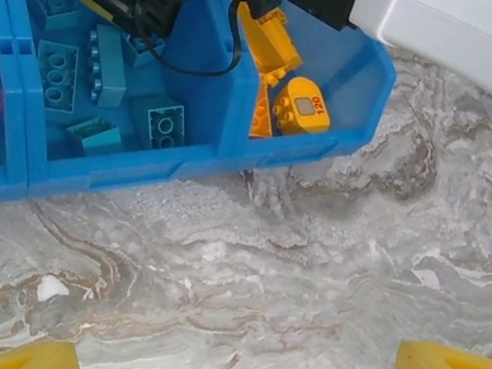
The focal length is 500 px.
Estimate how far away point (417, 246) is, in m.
0.517
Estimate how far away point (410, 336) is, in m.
0.469
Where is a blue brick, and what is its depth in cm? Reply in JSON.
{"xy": [58, 60], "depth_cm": 40.5}
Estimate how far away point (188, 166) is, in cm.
38.6
